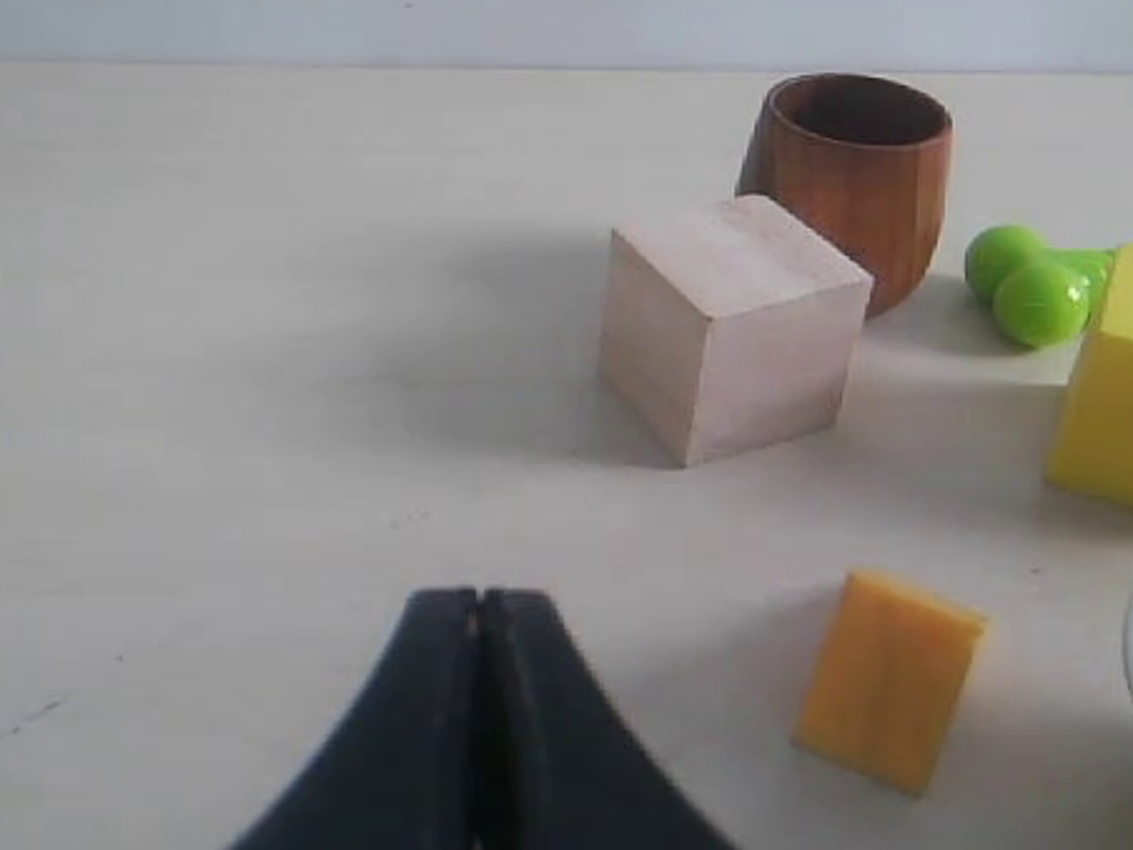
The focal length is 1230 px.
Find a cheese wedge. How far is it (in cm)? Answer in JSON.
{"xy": [891, 678], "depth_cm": 30.0}
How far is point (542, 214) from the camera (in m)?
0.55
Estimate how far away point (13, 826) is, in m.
0.30
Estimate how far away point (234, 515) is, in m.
0.39
